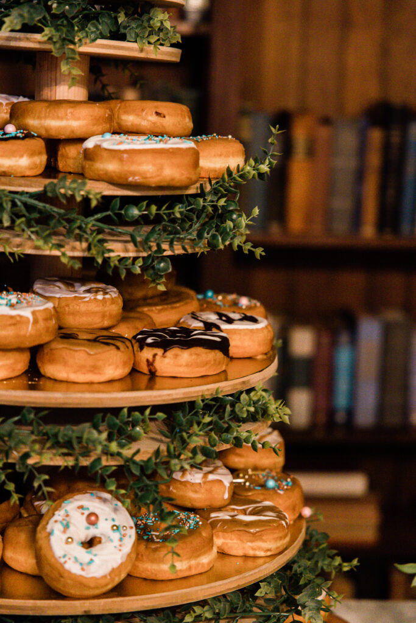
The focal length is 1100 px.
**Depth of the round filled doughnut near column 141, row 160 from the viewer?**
88.9 cm

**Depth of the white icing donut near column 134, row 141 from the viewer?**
90.2 cm

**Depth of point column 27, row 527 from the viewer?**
91.6 cm

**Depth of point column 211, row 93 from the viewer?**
134.6 cm

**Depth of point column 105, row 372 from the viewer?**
89.1 cm

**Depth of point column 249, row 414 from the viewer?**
93.8 cm

